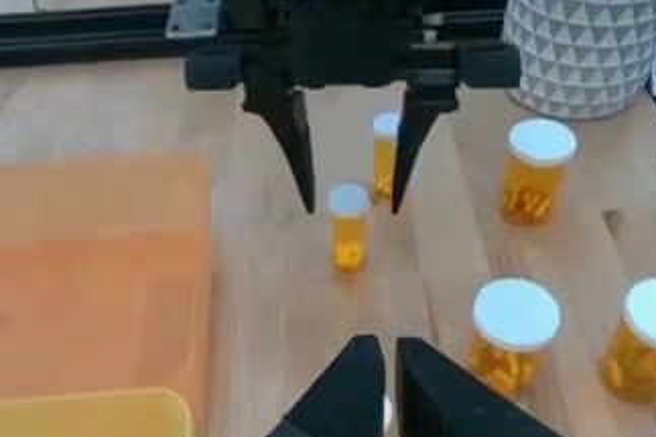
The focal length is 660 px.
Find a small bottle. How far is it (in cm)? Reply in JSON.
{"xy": [516, 307], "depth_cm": 34.9}
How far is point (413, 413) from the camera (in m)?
0.089
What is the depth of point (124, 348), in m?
0.418
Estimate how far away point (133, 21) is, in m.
0.667
